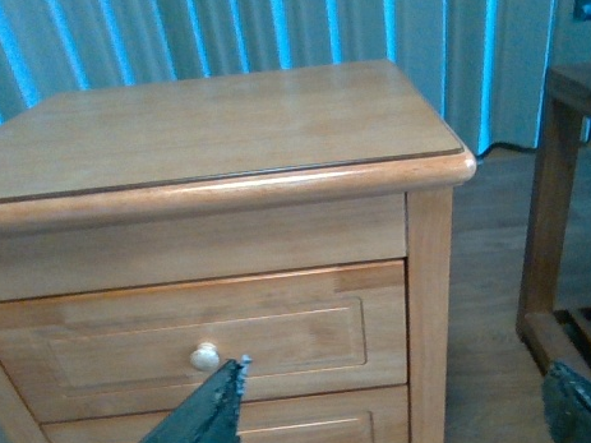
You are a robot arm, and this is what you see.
Operator: Estimate how much forward motion is left before the fingertips draw level with the drawer at (106,354). Round it. Tell me briefly.
Robot: Close to 28 cm.
Operator: Going 20 cm along the direction the fingers point: short of the knob at (206,355) still?
Robot: yes
Operator: Is the drawer at (106,354) located on the left relative to the gripper in this image?
Robot: yes
Operator: How far apart sideways are the gripper tips and the knob at (206,355), and in what direction? Round it. Tell me briefly.
Robot: For the knob at (206,355): 13 cm to the left.
